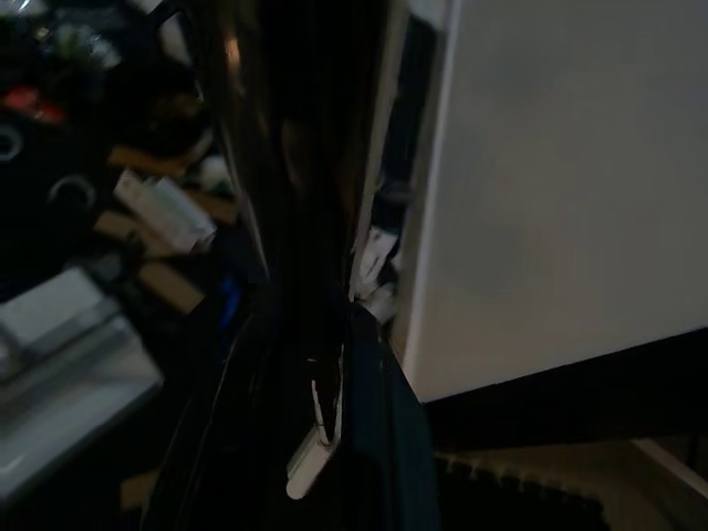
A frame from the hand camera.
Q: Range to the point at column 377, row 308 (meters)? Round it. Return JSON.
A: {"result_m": 0.82}
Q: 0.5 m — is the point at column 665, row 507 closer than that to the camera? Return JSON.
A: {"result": false}
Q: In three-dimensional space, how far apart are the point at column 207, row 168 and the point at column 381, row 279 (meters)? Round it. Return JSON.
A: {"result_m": 0.39}
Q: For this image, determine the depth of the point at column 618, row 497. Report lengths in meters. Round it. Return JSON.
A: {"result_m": 0.88}
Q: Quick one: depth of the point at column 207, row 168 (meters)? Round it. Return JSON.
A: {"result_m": 0.81}
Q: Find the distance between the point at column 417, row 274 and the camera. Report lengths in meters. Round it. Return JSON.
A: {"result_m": 0.83}
